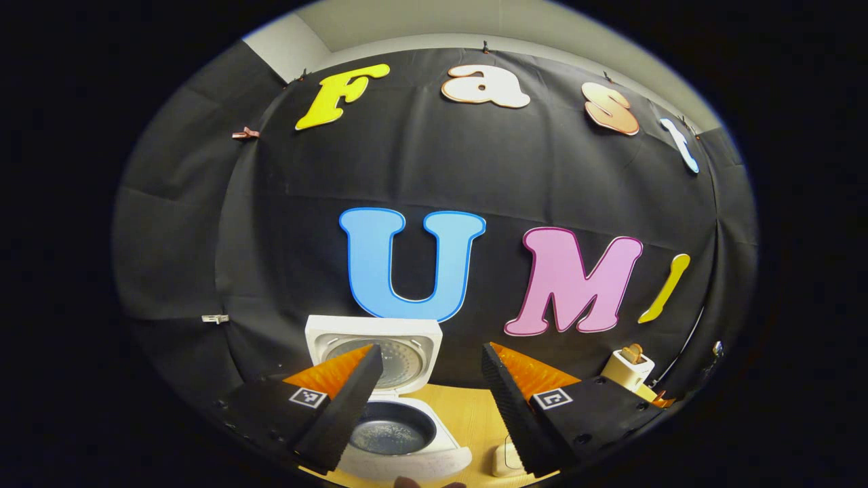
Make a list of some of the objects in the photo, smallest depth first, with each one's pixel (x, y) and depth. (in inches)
1. pink letter M: [558, 274], 16.7 in
2. blue letter U: [370, 232], 18.8 in

